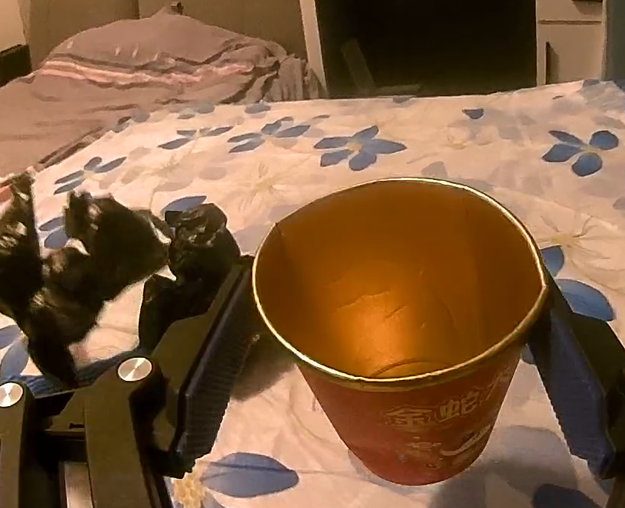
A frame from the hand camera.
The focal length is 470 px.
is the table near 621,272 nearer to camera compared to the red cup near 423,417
nope
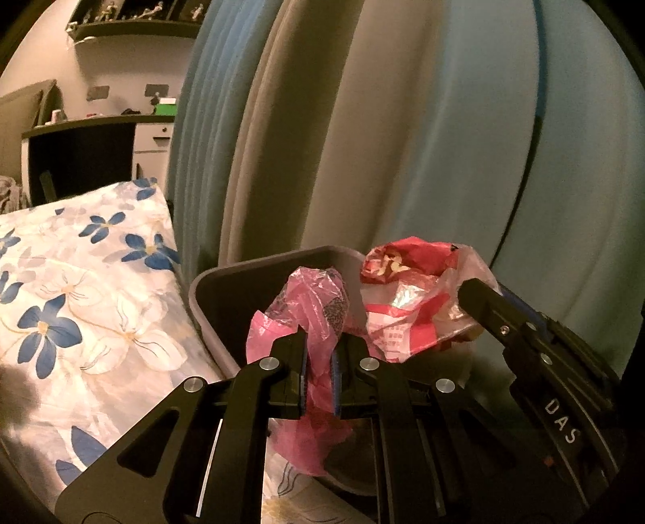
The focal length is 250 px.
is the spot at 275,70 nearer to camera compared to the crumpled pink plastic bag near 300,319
nope
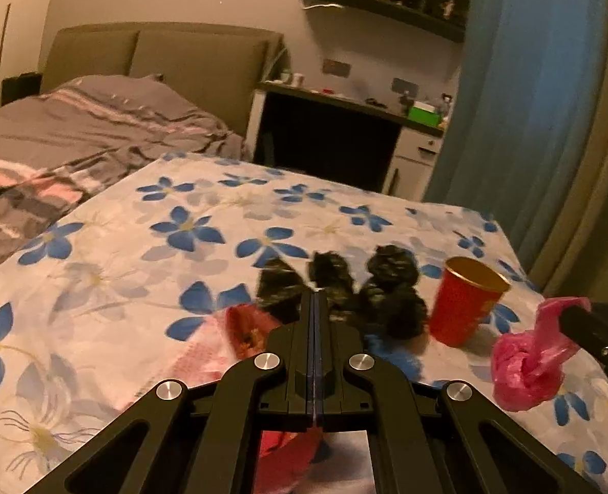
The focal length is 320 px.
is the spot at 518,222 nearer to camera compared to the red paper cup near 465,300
nope
